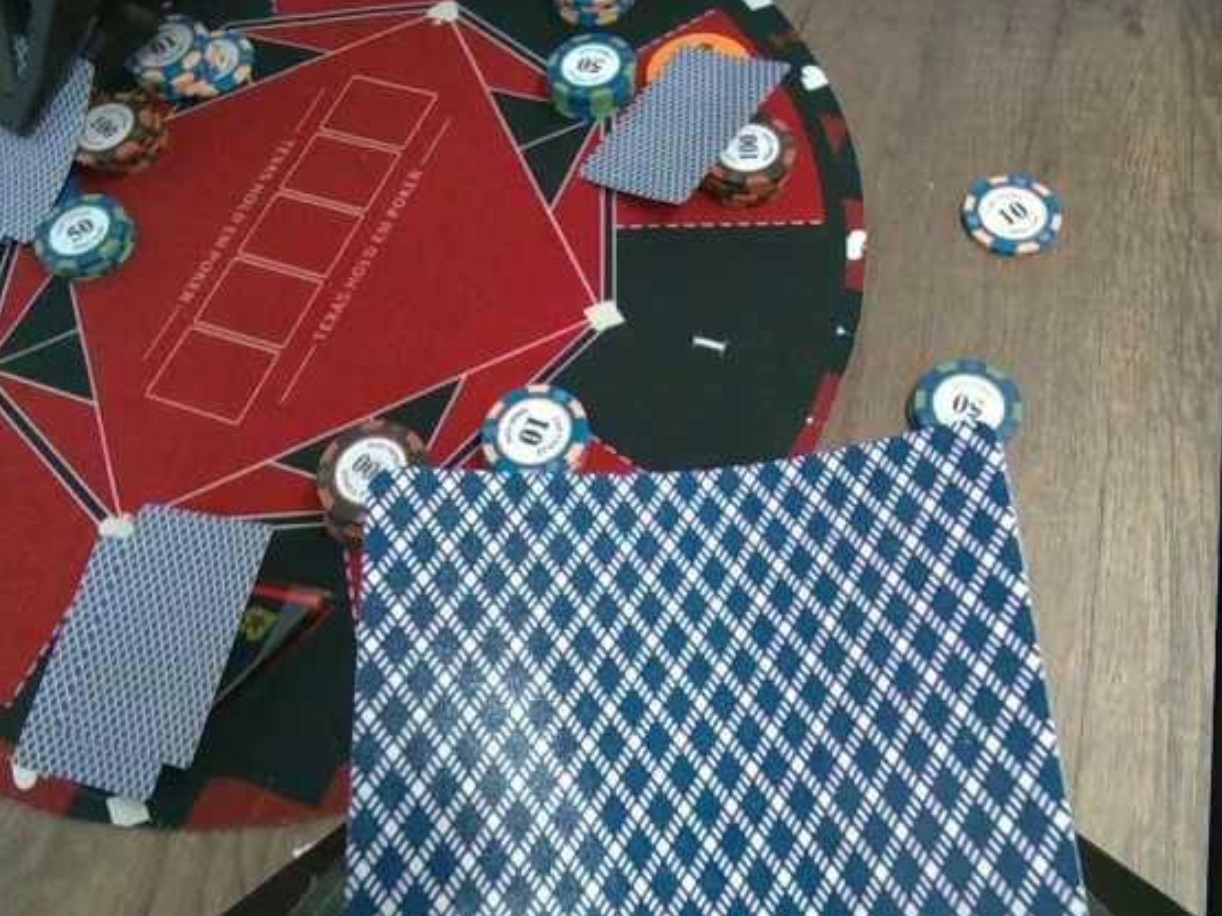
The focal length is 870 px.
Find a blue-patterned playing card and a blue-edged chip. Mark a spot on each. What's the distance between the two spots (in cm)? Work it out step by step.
Blue-patterned playing card: pixel (710, 782), depth ≈ 7.0 cm
Blue-edged chip: pixel (967, 390), depth ≈ 32.5 cm
Difference across the image ≈ 12.5 cm
Depth difference = 32.5 − 7.0 = 25.5 cm
Straight-line distance = √(difference across the image² + depth difference²) = √(12.5² + 25.5²) = 28.4 cm
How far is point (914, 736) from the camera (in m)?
0.071
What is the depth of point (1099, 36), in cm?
39.5
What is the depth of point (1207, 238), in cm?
35.1
